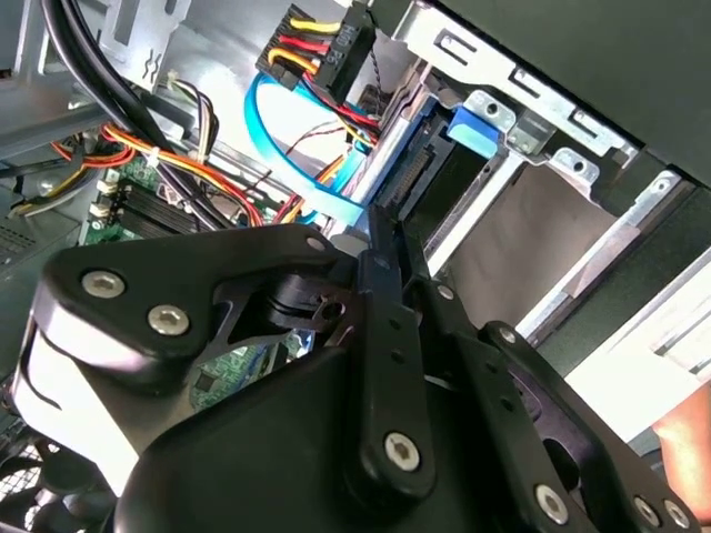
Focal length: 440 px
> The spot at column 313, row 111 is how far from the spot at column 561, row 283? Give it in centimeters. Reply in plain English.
In the real scene, the spot at column 561, row 283 and the spot at column 313, row 111 are separated by 20.4 cm, point to point.
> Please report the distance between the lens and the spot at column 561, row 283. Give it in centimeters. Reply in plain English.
The spot at column 561, row 283 sits 15.9 cm from the camera.
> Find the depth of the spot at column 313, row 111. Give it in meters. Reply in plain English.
The camera sees the spot at column 313, row 111 at a depth of 0.296 m.
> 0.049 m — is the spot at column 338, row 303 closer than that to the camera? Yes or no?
no
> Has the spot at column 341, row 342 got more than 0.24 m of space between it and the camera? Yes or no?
no
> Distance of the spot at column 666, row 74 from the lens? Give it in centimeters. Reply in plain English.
The distance between the lens and the spot at column 666, row 74 is 11.9 cm.
